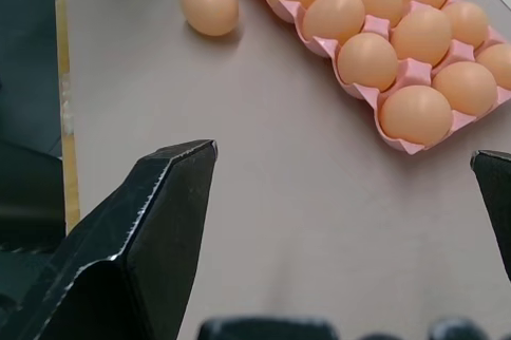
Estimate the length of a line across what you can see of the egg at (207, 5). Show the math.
Physical size ≈ 4.1 cm
Endpoints: (181, 5), (238, 5)
Size in pixels = 238 − 181 = 57 px
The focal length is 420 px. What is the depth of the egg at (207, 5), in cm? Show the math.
Depth = focal length × physical size ÷ size in pixels = 420 × 4.1 ÷ 57 = 30.2 cm
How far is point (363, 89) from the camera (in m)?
0.259
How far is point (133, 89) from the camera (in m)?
0.270
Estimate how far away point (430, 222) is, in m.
0.240
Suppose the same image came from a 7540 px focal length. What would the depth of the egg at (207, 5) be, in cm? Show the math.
Depth = focal length × physical size ÷ size in pixels = 7540 × 4.1 ÷ 57 = 542.4 cm
